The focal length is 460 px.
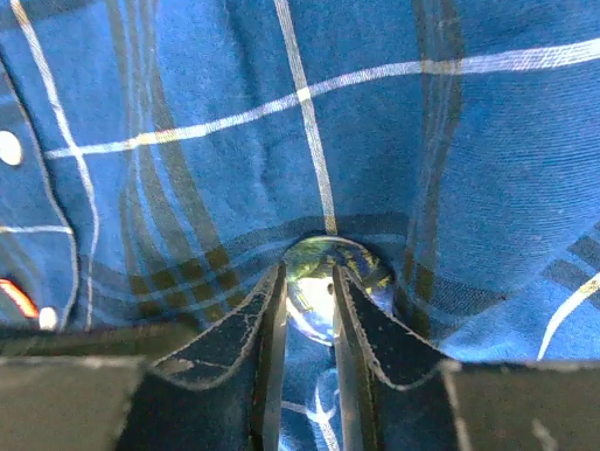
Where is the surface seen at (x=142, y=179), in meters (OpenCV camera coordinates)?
(-0.049, -0.014, 0.144)

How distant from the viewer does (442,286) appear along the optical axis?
0.330ft

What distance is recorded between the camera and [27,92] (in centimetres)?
16.4

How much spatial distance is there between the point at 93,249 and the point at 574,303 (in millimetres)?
171

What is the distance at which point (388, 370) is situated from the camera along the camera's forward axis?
0.234 feet

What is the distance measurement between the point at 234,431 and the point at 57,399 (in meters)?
0.042

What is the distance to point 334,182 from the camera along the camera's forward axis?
0.128m

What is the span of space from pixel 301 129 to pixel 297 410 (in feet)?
0.349

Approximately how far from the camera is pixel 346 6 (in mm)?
102

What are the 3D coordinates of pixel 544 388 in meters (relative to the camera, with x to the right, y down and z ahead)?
(0.017, 0.012, 0.032)

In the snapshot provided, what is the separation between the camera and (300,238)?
0.138m

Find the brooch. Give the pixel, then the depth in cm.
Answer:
[314,249], 13.4 cm

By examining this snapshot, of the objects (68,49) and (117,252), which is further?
(117,252)

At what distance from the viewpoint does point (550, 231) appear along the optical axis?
83mm

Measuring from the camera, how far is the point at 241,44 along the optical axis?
0.113 metres

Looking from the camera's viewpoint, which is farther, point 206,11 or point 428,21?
point 206,11

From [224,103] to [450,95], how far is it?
0.060 m

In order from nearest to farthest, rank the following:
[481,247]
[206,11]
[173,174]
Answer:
1. [481,247]
2. [206,11]
3. [173,174]
